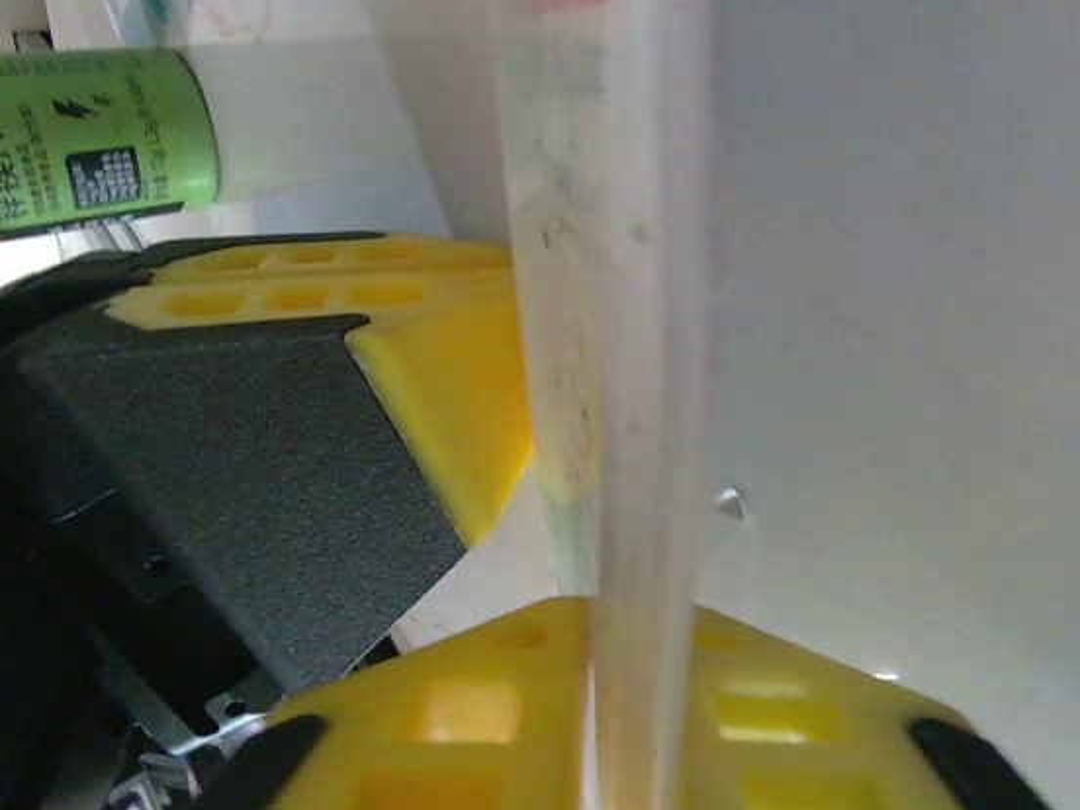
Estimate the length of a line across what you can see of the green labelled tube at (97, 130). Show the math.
Real size ≈ 4.6 cm
Opposite edges: (94, 51), (102, 217)
Size in pixels = √((102 - 94)² + (217 - 51)²) = 166 px
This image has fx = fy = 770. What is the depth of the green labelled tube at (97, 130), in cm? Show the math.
Depth = focal length · real size / size in pixels = 770 · 4.6 / 166 = 21.3 cm
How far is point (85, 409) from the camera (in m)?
0.087
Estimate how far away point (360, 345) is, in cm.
9.2
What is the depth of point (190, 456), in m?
0.092
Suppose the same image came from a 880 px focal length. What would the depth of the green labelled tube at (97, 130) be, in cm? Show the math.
Depth = focal length · real size / size in pixels = 880 · 4.6 / 166 = 24.4 cm
